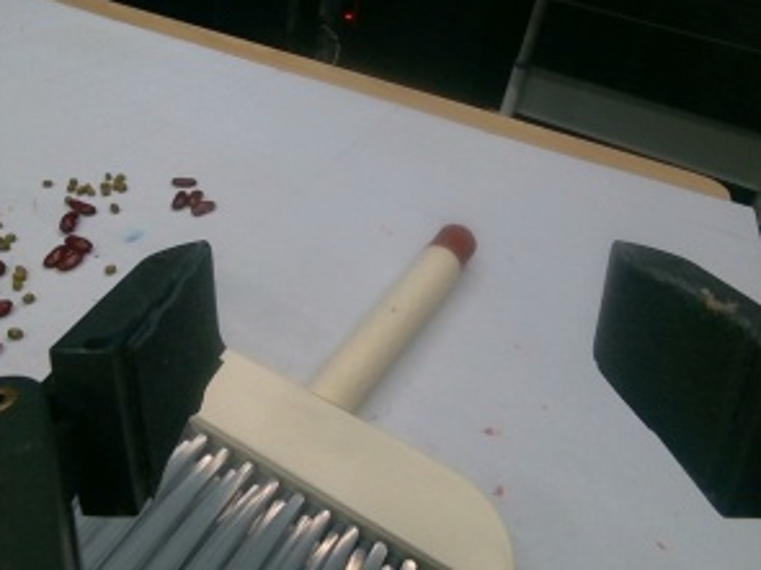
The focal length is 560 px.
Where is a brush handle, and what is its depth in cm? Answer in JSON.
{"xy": [346, 380], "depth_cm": 22.7}
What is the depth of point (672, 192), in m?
0.418
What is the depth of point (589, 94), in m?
1.598
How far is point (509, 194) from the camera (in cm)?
38.4
